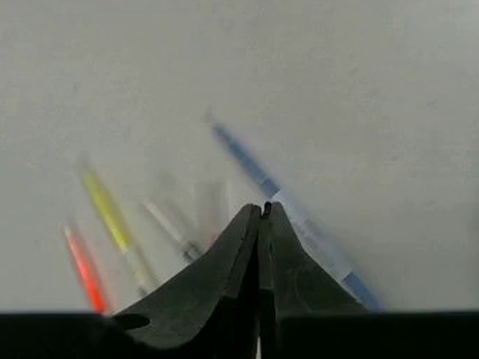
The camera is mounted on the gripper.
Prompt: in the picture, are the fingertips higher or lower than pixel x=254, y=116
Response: lower

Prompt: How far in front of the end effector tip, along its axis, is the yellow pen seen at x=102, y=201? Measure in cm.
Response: 8.6 centimetres

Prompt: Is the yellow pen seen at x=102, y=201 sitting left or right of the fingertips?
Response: left

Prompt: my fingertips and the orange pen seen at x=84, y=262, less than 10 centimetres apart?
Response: no

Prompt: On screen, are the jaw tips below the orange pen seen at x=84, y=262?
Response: no

